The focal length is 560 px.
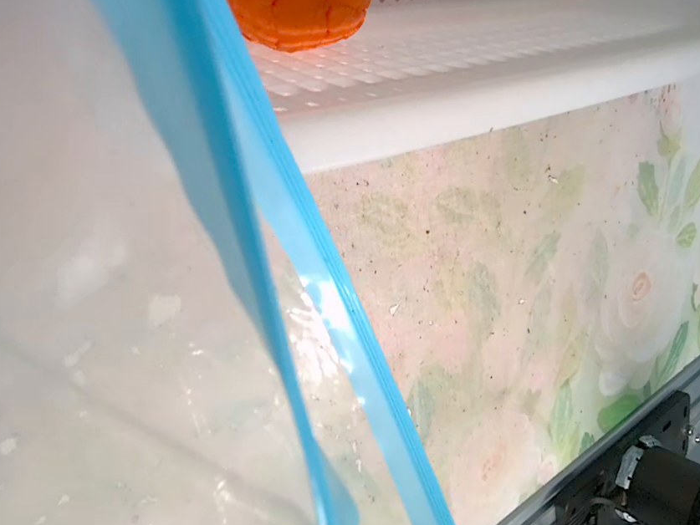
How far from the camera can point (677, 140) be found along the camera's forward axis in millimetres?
470

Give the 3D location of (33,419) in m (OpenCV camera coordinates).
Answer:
(-0.121, 0.056, 0.213)

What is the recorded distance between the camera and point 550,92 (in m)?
0.192

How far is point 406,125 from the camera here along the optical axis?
159 millimetres

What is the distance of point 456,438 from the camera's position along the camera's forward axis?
36.6cm

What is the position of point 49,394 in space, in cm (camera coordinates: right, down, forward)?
(-11.6, 4.7, 21.5)

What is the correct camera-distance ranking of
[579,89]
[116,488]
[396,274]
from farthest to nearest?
[396,274] → [116,488] → [579,89]

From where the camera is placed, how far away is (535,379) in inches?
16.04

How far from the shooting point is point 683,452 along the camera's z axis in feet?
1.847

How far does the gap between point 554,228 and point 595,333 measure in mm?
107

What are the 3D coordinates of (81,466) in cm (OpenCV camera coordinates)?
(-10.9, 7.7, 22.7)

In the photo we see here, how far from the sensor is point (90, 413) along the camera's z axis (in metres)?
0.226

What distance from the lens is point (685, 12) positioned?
0.295 m

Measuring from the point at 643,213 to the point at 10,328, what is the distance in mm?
446

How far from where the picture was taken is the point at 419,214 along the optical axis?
1.023 feet

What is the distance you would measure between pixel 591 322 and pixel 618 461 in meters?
0.128

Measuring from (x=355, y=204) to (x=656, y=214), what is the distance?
31.5 centimetres

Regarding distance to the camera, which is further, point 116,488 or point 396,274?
point 396,274

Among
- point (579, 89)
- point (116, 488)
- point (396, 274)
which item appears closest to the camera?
point (579, 89)

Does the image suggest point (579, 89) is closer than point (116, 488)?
Yes

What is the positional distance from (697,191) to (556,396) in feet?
0.771

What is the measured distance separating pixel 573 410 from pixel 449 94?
1.150ft
